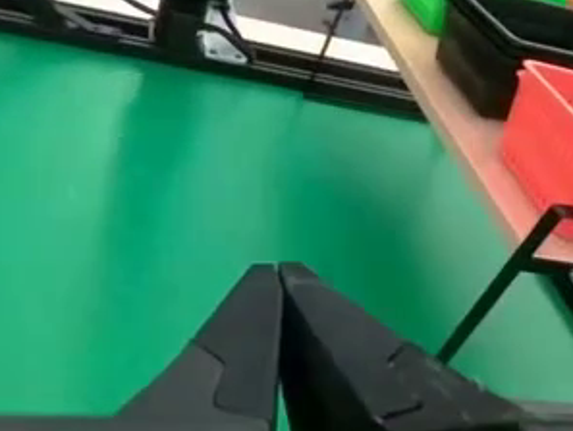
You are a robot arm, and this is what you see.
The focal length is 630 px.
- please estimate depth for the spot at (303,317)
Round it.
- It's 8 cm away.
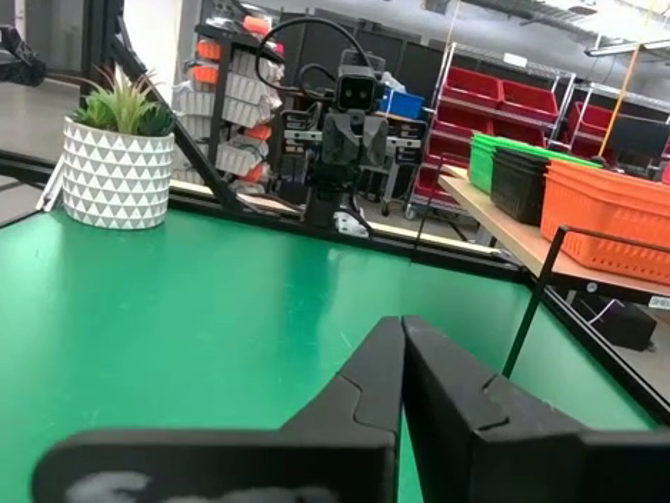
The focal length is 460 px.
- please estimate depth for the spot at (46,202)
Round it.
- It's 64 cm away.
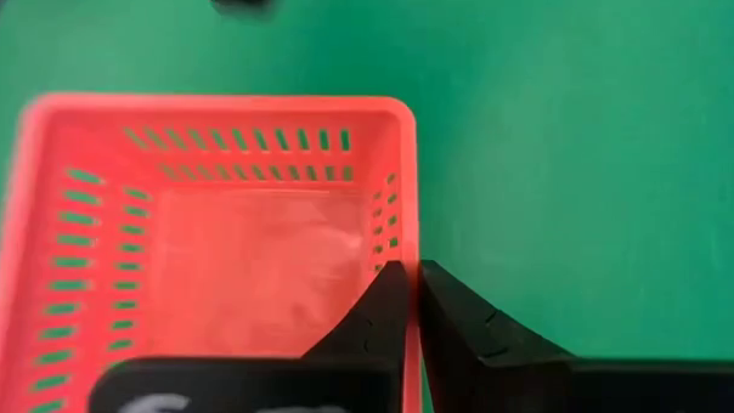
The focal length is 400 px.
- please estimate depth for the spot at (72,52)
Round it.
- It's 19 cm away.
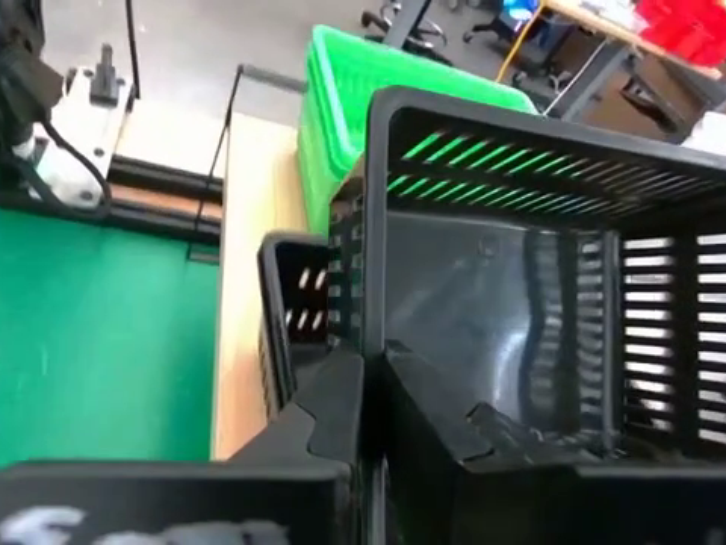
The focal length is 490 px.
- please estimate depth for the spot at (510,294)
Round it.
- It's 19 cm away.
